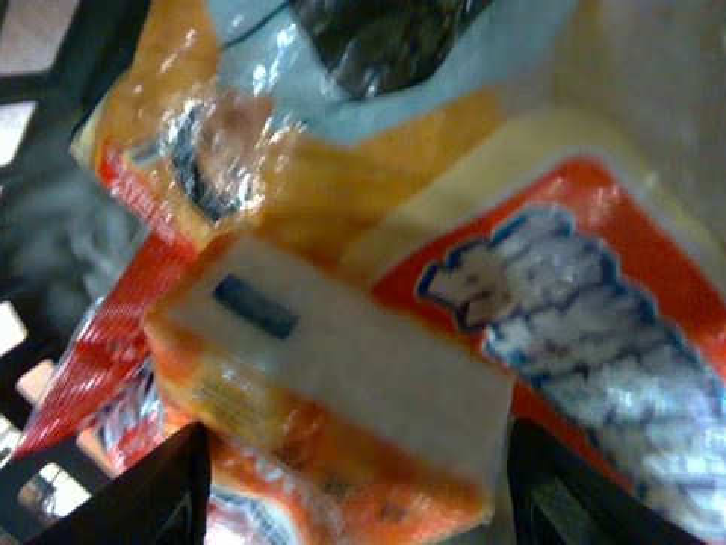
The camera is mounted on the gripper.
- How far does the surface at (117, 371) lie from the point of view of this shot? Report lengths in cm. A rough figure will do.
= 15
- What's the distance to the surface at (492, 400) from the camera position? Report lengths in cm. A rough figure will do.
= 7
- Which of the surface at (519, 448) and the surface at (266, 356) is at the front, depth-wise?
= surface at (266, 356)
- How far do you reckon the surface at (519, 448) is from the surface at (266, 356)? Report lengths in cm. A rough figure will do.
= 5
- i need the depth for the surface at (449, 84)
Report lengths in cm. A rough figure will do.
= 6
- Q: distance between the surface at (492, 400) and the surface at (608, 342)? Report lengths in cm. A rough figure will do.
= 2
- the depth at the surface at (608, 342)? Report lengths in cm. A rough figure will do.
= 8
